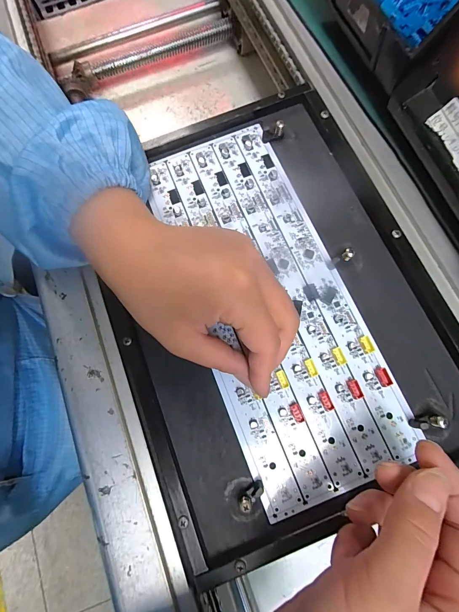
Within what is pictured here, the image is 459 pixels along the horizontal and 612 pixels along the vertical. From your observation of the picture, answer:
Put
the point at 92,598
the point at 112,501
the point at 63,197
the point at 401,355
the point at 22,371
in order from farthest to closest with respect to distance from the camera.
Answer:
1. the point at 92,598
2. the point at 22,371
3. the point at 401,355
4. the point at 112,501
5. the point at 63,197

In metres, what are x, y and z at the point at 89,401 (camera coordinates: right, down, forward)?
(-0.099, 0.068, 0.216)

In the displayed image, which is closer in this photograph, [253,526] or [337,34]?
[253,526]

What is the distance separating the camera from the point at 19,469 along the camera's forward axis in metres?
0.33

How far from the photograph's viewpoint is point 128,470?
0.20m

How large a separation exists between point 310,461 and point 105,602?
3.245ft

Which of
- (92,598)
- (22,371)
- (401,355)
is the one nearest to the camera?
(401,355)

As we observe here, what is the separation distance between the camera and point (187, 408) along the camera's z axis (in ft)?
0.72

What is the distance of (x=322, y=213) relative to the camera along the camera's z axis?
0.26m

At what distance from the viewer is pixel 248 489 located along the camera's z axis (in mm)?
204

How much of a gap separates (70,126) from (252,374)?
0.608 ft

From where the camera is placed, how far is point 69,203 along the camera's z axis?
180 millimetres

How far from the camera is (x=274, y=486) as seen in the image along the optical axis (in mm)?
204

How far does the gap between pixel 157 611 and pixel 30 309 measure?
1.071 ft

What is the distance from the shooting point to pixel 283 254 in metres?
0.25

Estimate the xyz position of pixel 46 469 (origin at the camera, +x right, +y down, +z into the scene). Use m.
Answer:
(-0.207, 0.186, 0.343)

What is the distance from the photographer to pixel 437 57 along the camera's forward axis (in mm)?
205

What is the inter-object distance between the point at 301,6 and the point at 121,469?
1.445 feet

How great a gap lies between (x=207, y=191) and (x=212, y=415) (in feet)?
0.61

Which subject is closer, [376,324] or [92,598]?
[376,324]

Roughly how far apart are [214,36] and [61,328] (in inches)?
17.38

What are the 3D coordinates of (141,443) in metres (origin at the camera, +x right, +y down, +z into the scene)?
(-0.061, 0.096, 0.212)
